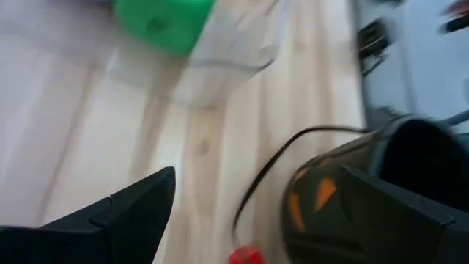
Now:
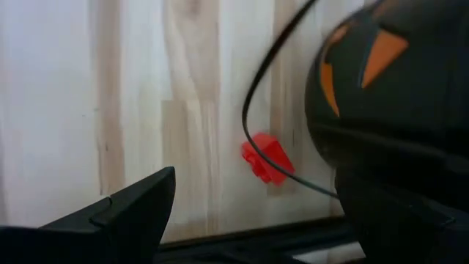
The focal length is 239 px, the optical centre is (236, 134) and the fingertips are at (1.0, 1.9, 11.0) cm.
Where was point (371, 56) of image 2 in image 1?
[319, 192]
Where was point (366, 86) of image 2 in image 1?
[317, 211]
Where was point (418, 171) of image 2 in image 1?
out of view
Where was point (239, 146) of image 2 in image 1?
[227, 257]
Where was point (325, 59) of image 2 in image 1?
[292, 190]
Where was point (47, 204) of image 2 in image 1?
out of view
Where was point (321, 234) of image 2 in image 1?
out of view
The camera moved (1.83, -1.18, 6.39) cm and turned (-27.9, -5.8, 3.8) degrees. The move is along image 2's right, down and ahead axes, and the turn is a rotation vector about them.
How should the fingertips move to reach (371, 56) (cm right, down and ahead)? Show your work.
Same point in image 1: (319, 192)
Lens distortion: small
Without the rotation = (319, 192) rotated by (27.9, 5.8, -3.8) degrees = (348, 66)
Parallax in x = 348 - 371 = -23 px
Pixels from centre = 348 - 236 = 112 px
Depth = (focal length * move right - pixels from centre * move ahead) / parallax = (239 * 1.83 - 112 * 6.39) / (-23) = (437.37 - 715.68) / (-23) = -278.31 / (-23) = 12.1 cm
Right of the camera = (x - centre x) * depth / focal length = (371 - 236) * 12.1 / 239 = 6.8 cm
Down from the camera = (y - centre y) * depth / focal length = (56 - 134) * 12.1 / 239 = -3.9 cm
Offset = (right, down, depth) - fingertips = (6.8, -3.9, 12.1) - (1.0, 1.9, 11.0) = (5.8, -5.8, 1.1) cm
If I closed now, would that point be between the fingertips? no
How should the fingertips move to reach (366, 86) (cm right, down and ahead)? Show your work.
Same point in image 1: (317, 211)
Lens distortion: small
Without the rotation = (317, 211) rotated by (27.9, 5.8, -3.8) degrees = (344, 86)
Parallax in x = 344 - 366 = -22 px
Pixels from centre = 344 - 236 = 108 px
Depth = (focal length * move right - pixels from centre * move ahead) / parallax = (239 * 1.83 - 108 * 6.39) / (-22) = (437.37 - 690.12) / (-22) = -252.75 / (-22) = 11.5 cm
Right of the camera = (x - centre x) * depth / focal length = (366 - 236) * 11.5 / 239 = 6.3 cm
Down from the camera = (y - centre y) * depth / focal length = (86 - 134) * 11.5 / 239 = -2.3 cm
Offset = (right, down, depth) - fingertips = (6.3, -2.3, 11.5) - (1.0, 1.9, 11.0) = (5.3, -4.2, 0.5) cm
If I closed now, would that point be between the fingertips? no
